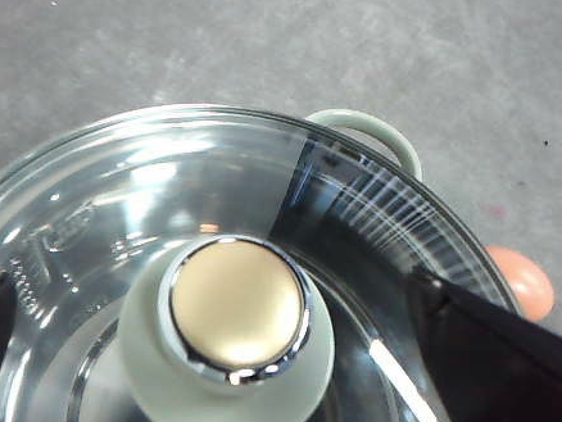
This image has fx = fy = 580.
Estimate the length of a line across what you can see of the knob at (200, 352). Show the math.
True span ≈ 6.9 cm
Endpoints: (126, 374), (329, 315)
Span in pixels = √((329 − 126)² + (374 − 315)²) = 211 px
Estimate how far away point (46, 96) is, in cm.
45.7
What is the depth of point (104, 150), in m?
0.27
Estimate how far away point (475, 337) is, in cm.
10.4
